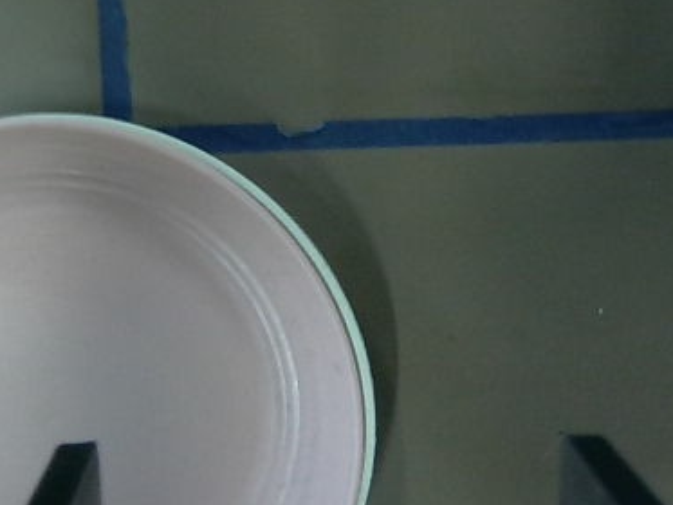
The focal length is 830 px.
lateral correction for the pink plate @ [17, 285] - left
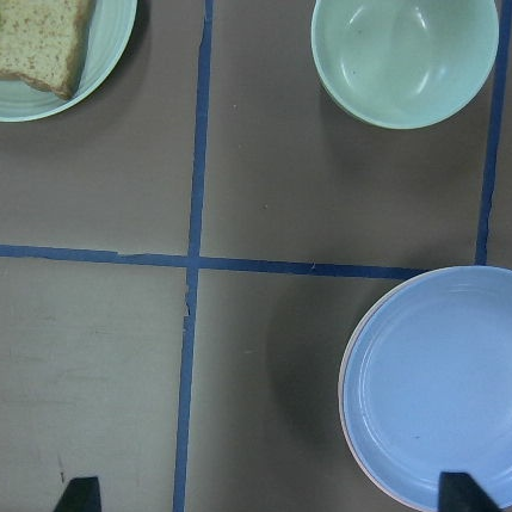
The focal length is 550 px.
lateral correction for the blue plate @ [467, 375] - right
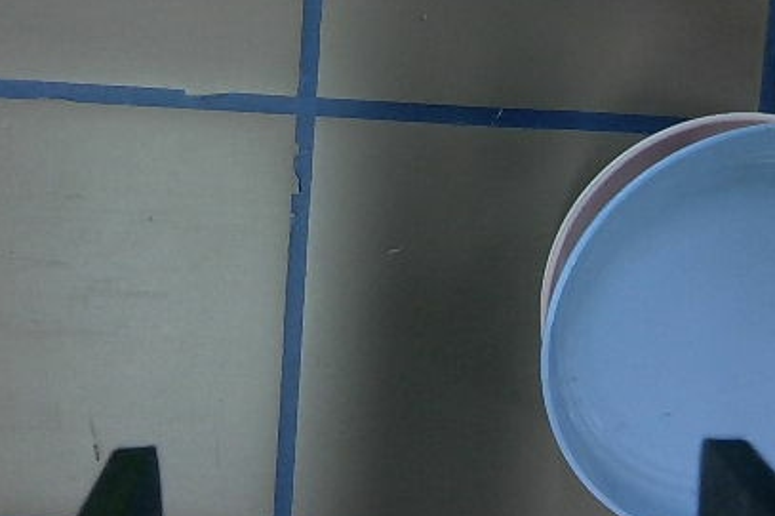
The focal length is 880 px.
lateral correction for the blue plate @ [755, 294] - right
